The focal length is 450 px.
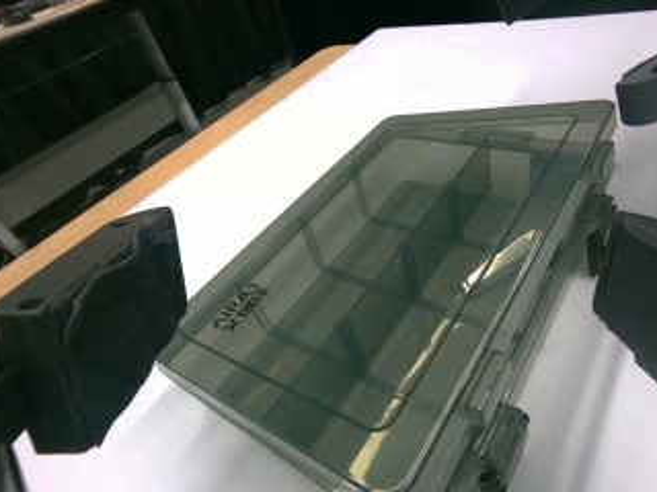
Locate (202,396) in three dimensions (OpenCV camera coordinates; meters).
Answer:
(-0.045, 0.055, 0.164)

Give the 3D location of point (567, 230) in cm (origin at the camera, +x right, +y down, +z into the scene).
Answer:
(9.6, -0.6, 17.3)

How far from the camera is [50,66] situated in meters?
1.567

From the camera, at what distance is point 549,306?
16.6cm

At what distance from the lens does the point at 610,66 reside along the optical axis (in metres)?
0.354

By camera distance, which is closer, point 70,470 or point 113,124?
point 70,470

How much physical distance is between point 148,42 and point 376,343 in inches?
67.48

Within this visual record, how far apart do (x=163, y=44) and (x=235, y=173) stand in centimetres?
178.8

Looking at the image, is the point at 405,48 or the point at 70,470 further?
the point at 405,48

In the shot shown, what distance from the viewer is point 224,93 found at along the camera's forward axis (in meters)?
2.195

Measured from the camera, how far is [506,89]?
0.374 meters

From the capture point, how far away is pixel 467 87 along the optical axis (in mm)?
396

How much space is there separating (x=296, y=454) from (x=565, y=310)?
0.141 metres

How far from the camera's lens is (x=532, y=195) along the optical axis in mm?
170

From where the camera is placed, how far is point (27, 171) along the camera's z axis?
1.445 metres

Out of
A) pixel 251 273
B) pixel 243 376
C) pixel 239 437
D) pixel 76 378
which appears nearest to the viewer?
pixel 76 378

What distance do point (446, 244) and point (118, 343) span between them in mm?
192

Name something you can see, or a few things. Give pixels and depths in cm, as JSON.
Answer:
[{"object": "box", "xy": [415, 236], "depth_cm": 20.8}]
